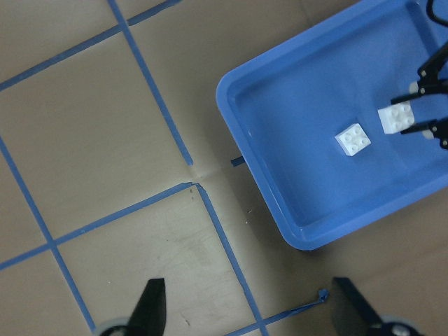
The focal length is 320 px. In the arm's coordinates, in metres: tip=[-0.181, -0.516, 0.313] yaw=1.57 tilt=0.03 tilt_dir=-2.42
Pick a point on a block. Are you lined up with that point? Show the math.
Block: pixel (352, 139)
Where the gripper would land: (239, 190)
Offset right in the image ≈ 0.159 m
Offset up in the image ≈ 0.074 m
Image right, in the arm's axes = (cos(yaw), sin(yaw)) = (cos(1.57), sin(1.57)) = (0.001, 1.000)
Image up, in the arm's axes = (-sin(yaw), cos(yaw)) = (-1.000, 0.001)
Move = offset right * image right + offset up * image up = 0.159 * (0.001, 1.000) + 0.074 * (-1.000, 0.001) = (-0.074, 0.159) m
Goal = tip + move = (-0.181, -0.516) + (-0.074, 0.159) = (-0.255, -0.357) m
Distance to move = sqrt((-0.074)^2 + 0.159^2) = 0.175 m
Lined up (within 0.02 m)? 0.175 >= 0.02, so no
